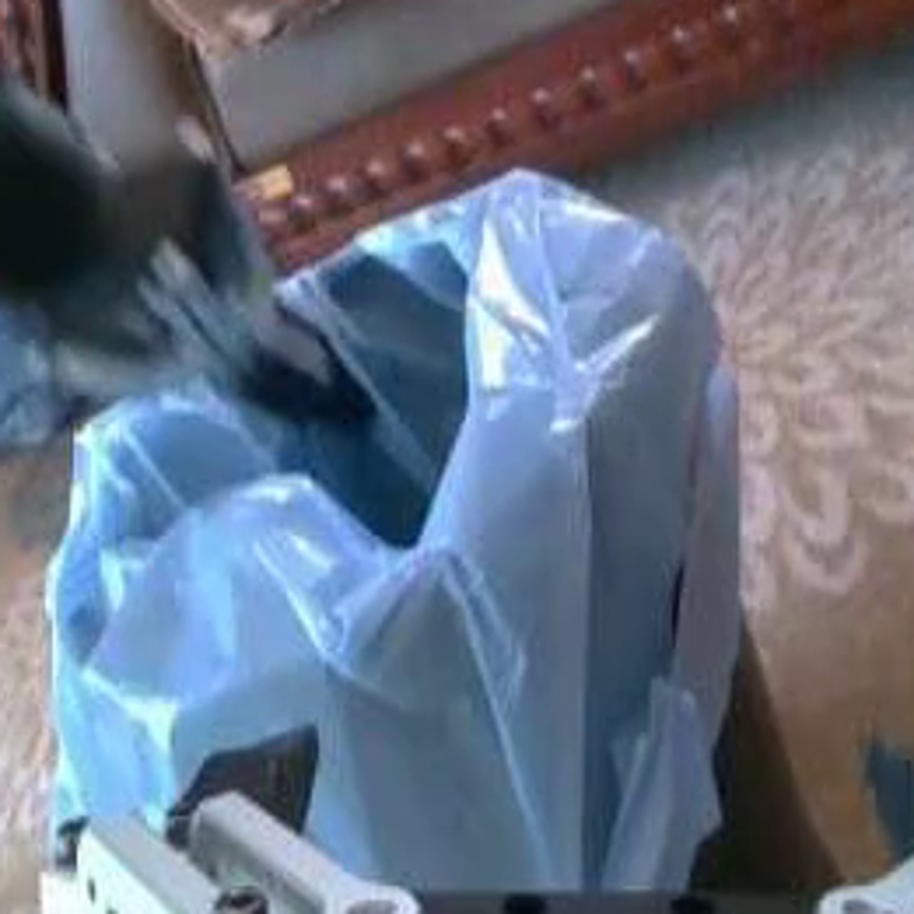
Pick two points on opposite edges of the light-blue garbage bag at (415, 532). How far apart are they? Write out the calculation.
Actual span ≈ 22.9 cm
Edge pixels: (68, 532), (737, 532)
Span in pixels = 737 − 68 = 669 px
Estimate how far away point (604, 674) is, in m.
0.302
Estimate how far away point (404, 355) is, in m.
0.470
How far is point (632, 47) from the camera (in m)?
0.890
